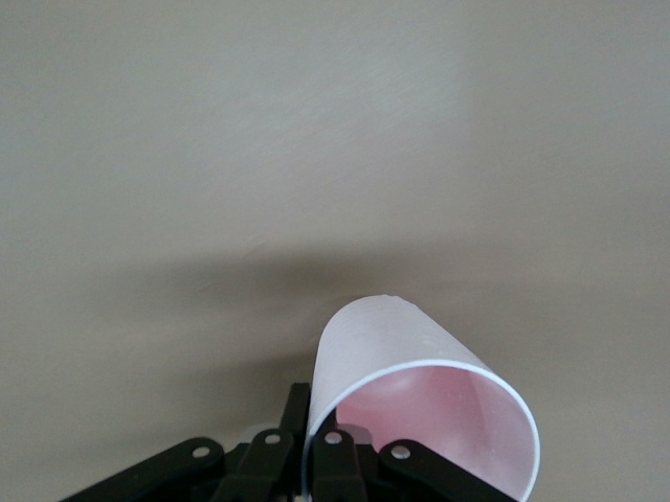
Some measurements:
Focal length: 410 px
Q1. Tell me the distance from the viewpoint to the surface at <280, 323>. Report lengths in millimeters. Number only.
A1. 217

Q2. How far off is the surface at <261, 299> from whoever took this picture, in millimeters? Number only.
A2. 214

Q3. Estimate the distance between the camera and the surface at <223, 93>. Report lengths in millimeters. Number only.
A3. 196

Q4. Estimate depth: the surface at <187, 303>. Report lengths in millimeters. Number only.
A4. 212

Q5. How far into the scene is the surface at <63, 93>, counting from the camera, in millimeters? Number only.
A5. 190

Q6. How far into the scene is the surface at <10, 302>, counting from the camera, in millimeters? Number only.
A6. 205

